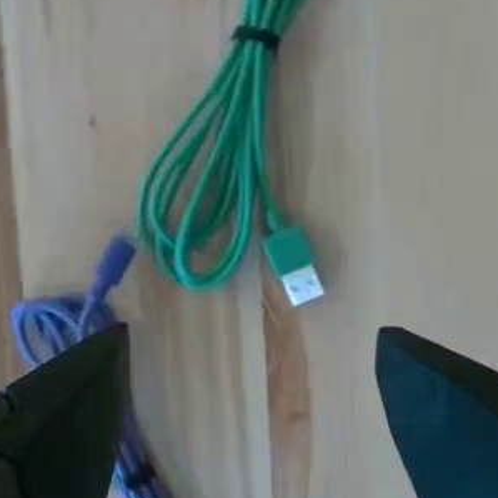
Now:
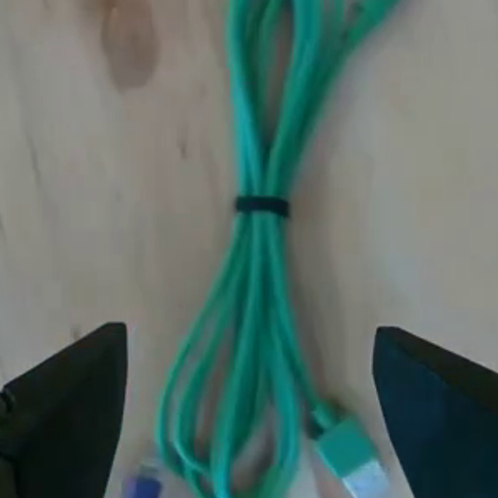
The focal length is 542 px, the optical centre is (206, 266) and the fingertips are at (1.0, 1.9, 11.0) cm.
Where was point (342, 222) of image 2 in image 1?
[324, 65]
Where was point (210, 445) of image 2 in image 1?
[180, 223]
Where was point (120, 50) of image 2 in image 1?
out of view
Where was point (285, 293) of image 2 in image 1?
[261, 106]
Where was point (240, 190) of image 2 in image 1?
[241, 20]
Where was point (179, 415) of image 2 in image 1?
[157, 193]
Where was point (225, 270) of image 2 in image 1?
[216, 80]
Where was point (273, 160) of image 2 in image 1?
out of view
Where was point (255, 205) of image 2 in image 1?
[250, 35]
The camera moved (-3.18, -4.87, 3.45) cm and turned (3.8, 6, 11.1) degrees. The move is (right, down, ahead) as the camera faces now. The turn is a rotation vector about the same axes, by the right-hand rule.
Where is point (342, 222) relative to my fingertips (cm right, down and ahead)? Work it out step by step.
In image 1: (324, 65)
Lens distortion: small
With the camera's turn undone = (324, 65) rotated by (-3.8, -6, -11.1) degrees = (228, 94)
Parallax in y = 94 - 222 = -128 px
Pixels from centre = 94 - 266 = -172 px
Depth = (focal length × move down - pixels from centre × move ahead) / parallax = (542 × (-4.87) - (-172) × 3.45) / (-128) = (-2639.54 - (-593.4)) / (-128) = -2046.14 / (-128) = 16.0 cm
Right of the camera = (x - centre x) × depth / focal length = (342 - 206) × 16.0 / 542 = 4.0 cm
Down from the camera = (y - centre y) × depth / focal length = (222 - 266) × 16.0 / 542 = -1.3 cm
From the fingertips = (right, down, depth) - fingertips = (4.0, -1.3, 16.0) - (1.0, 1.9, 11.0) = (3.0, -3.2, 5.0) cm
Between the fingers? no
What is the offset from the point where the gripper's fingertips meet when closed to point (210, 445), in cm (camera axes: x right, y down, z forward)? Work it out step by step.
In image 1: (180, 223)
Lens distortion: small
With the camera's turn undone = (180, 223) rotated by (-3.8, -6, -11.1) degrees = (119, 270)
Parallax in y = 270 - 445 = -175 px
Pixels from centre = 270 - 266 = 4 px
Depth = (focal length × move down - pixels from centre × move ahead) / parallax = (542 × (-4.87) - 4 × 3.45) / (-175) = (-2639.54 - 13.8) / (-175) = -2653.34 / (-175) = 15.2 cm
Right of the camera = (x - centre x) × depth / focal length = (210 - 206) × 15.2 / 542 = 0.1 cm
Down from the camera = (y - centre y) × depth / focal length = (445 - 266) × 15.2 / 542 = 5.0 cm
From the fingertips = (right, down, depth) - fingertips = (0.1, 5.0, 15.2) - (1.0, 1.9, 11.0) = (-0.9, 3.1, 4.2) cm
Between the fingers? no
